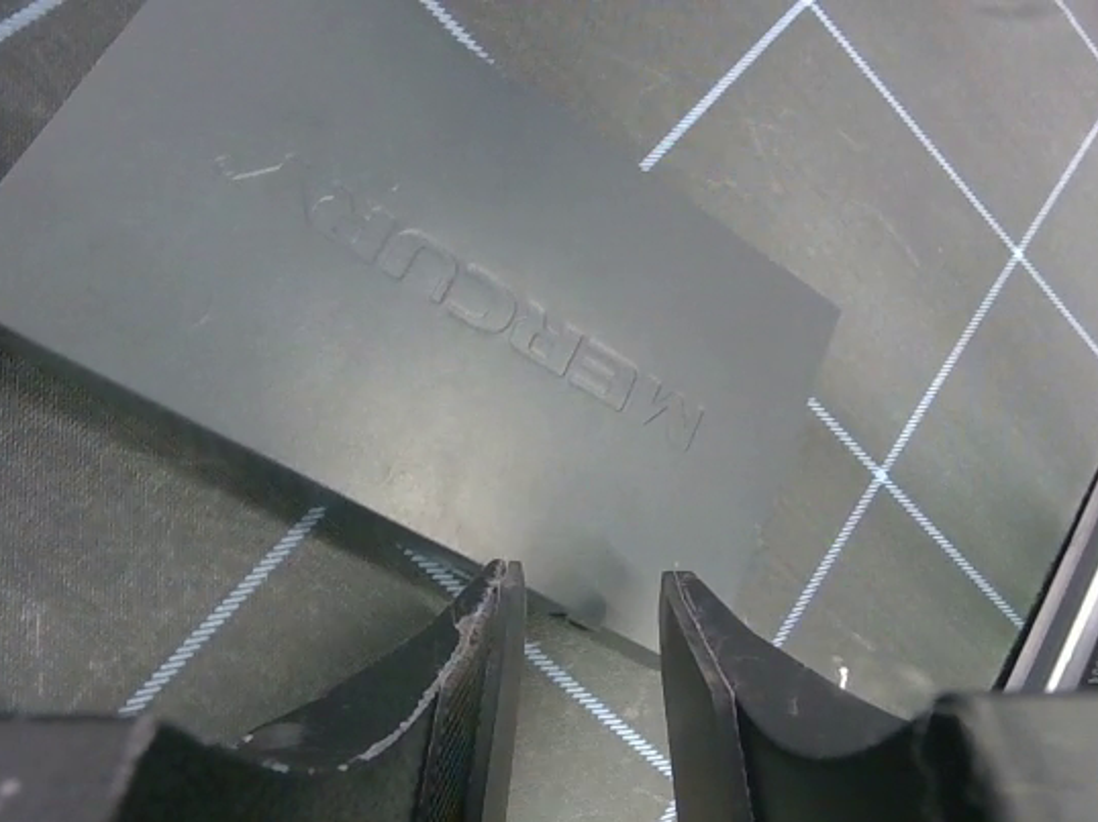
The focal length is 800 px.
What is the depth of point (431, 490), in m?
0.16
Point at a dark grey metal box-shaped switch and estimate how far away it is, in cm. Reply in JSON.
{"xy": [294, 223], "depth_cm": 15.2}
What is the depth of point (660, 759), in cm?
19.3
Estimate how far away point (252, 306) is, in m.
0.15
